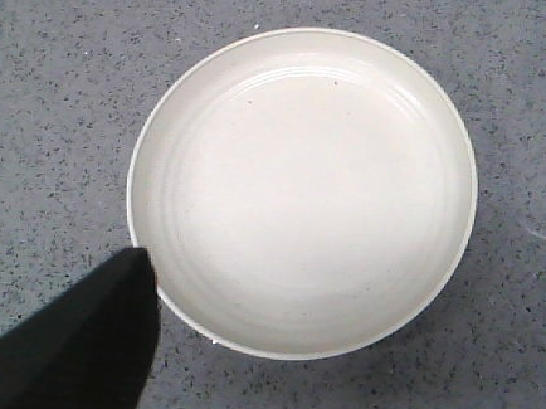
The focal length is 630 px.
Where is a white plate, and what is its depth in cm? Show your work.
Position in the image: (303, 181)
Edge pixels: (228, 47), (378, 339)
Size in the image = √((378 - 228)² + (339 - 47)²) = 328 px
Real size ≈ 19.3 cm
Distance from the camera = focal length × real size / size in the image = 630 × 19.3 / 328 = 37.1 cm
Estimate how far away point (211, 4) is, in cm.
43.3
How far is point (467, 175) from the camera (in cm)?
35.2
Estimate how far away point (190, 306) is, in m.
0.33
